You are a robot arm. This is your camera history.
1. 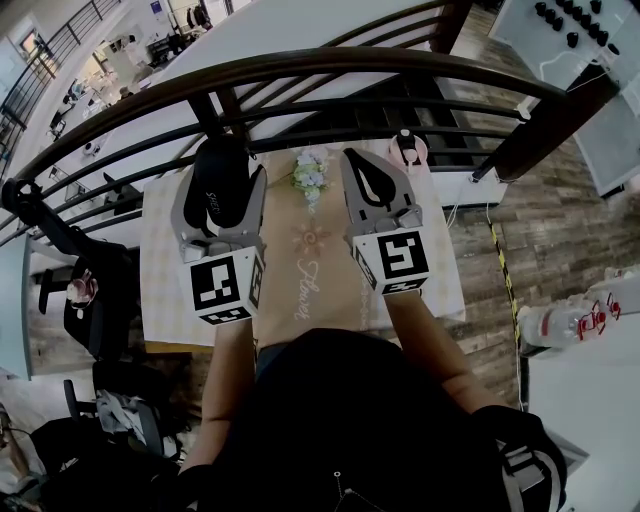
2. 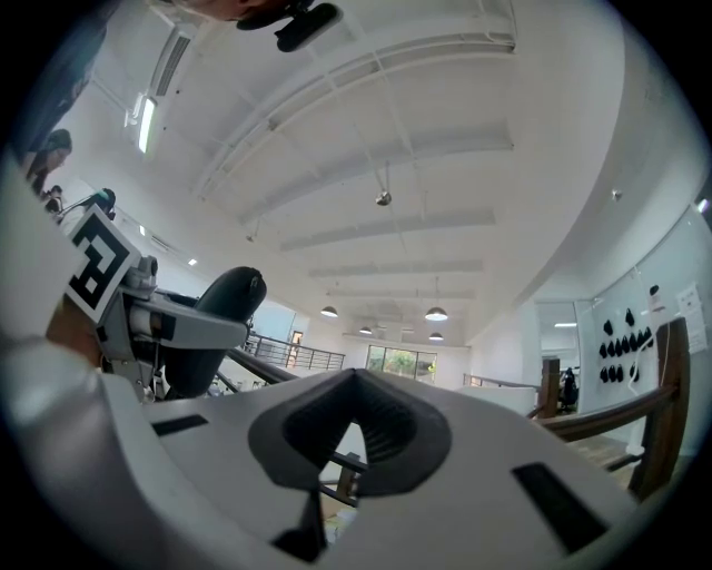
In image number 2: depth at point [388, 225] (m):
3.65
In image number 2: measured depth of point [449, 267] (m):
4.24
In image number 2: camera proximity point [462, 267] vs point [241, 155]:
point [241, 155]
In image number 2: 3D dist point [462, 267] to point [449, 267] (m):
0.39
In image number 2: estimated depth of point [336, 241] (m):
4.24
